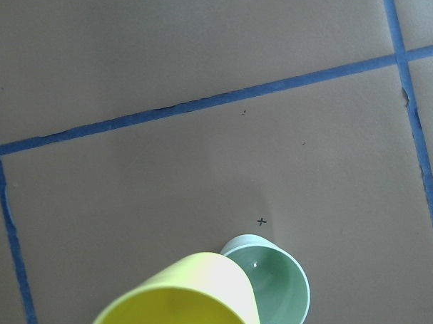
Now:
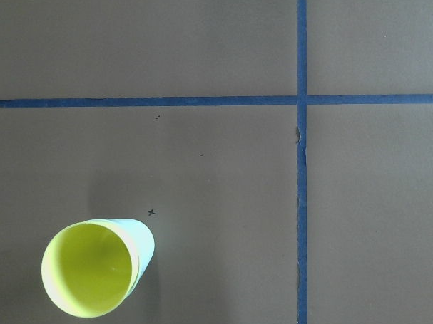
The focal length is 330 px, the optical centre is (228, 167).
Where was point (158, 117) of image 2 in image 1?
[244, 112]
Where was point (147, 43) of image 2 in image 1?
[211, 30]
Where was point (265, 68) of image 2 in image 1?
[353, 30]
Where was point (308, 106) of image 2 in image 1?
[410, 63]
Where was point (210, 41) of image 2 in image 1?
[284, 13]
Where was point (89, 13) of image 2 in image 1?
[135, 9]
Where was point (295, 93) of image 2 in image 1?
[392, 51]
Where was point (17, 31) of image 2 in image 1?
[54, 49]
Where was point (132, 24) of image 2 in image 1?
[189, 12]
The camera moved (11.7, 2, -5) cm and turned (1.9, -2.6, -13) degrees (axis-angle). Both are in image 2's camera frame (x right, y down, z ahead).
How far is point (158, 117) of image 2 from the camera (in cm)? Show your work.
Match in image 1: (244, 112)
Lens distortion: small
With the camera's turn undone = (244, 112) rotated by (-1.9, 2.6, 13) degrees = (270, 130)
Shift in x = 270 - 158 = 112 px
Pixels from centre = 270 - 228 = 42 px
Depth = (focal length × move right - pixels from centre × move ahead) / shift = (330 × 11.7 - 42 × (-5)) / 112 = (3861 - (-210)) / 112 = 4071 / 112 = 36.3 cm
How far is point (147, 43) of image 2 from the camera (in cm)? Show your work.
Match in image 1: (211, 30)
Lens distortion: small
With the camera's turn undone = (211, 30) rotated by (-1.9, 2.6, 13) degrees = (256, 44)
Shift in x = 256 - 147 = 109 px
Pixels from centre = 256 - 228 = 28 px
Depth = (focal length × move right - pixels from centre × move ahead) / shift = (330 × 11.7 - 28 × (-5)) / 109 = (3861 - (-140)) / 109 = 4001 / 109 = 36.7 cm
